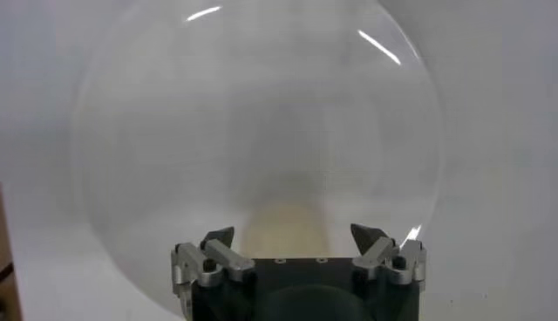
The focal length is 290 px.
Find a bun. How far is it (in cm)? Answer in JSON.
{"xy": [287, 229], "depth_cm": 26.7}
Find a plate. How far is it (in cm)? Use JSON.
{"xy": [262, 132], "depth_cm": 26.0}
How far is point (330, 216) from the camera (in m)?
0.273
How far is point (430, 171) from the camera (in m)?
0.278
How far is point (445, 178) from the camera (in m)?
0.295
